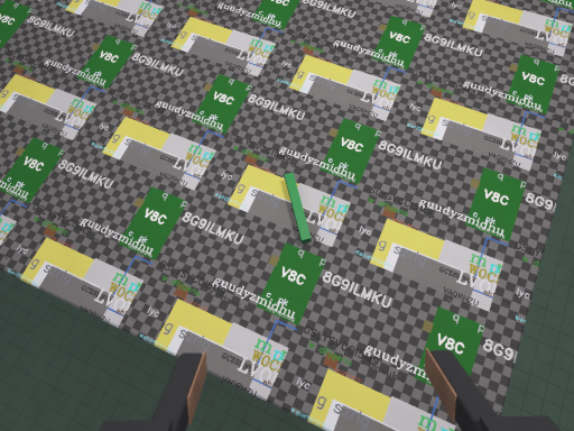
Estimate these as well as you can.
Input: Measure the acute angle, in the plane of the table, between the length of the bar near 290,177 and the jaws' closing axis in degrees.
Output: 77 degrees
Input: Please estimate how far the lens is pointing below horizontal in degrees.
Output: 70 degrees
